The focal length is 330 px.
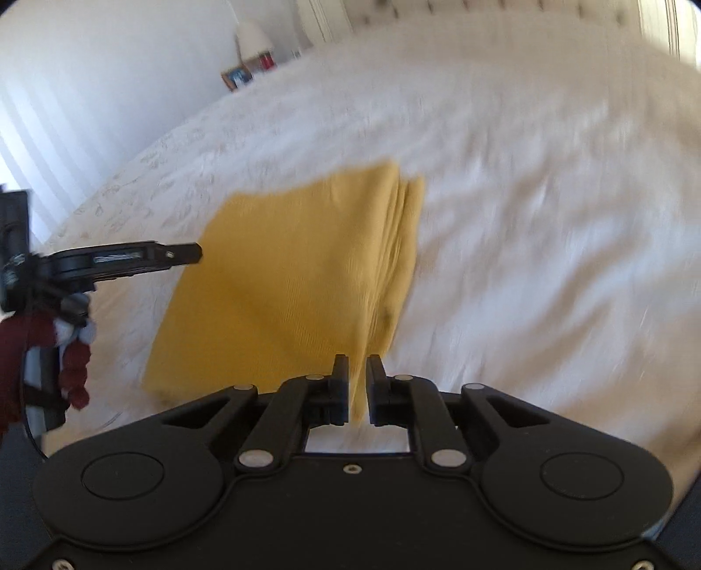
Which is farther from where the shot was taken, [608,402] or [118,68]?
[118,68]

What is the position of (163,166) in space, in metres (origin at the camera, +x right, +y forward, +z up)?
(-0.469, 0.651, 0.294)

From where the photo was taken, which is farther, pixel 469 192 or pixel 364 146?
pixel 364 146

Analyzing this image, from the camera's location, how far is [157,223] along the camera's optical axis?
44.6 cm

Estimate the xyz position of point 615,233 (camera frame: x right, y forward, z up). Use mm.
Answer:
(201, 191, 42)

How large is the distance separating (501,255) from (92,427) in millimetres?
395

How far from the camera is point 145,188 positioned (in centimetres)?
59.2

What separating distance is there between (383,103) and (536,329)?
0.486m

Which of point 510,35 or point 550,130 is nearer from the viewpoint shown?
point 550,130

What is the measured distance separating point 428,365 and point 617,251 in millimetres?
167

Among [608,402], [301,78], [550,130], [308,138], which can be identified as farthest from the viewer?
[301,78]

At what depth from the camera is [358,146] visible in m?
0.410

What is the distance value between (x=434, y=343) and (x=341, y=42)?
4.367 ft

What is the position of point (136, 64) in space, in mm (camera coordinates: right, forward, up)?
(-1118, 1064, 1135)

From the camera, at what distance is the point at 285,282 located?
0.766ft

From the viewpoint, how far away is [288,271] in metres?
0.240

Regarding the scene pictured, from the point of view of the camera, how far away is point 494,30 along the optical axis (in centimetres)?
65.2

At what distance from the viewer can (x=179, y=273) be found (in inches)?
12.86

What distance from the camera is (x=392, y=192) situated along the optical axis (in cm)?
27.0

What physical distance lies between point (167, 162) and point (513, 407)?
840 mm

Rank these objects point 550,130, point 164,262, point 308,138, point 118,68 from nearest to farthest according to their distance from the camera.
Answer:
point 164,262 → point 550,130 → point 308,138 → point 118,68

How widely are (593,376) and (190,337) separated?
275 mm

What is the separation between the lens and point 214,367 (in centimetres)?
20.4
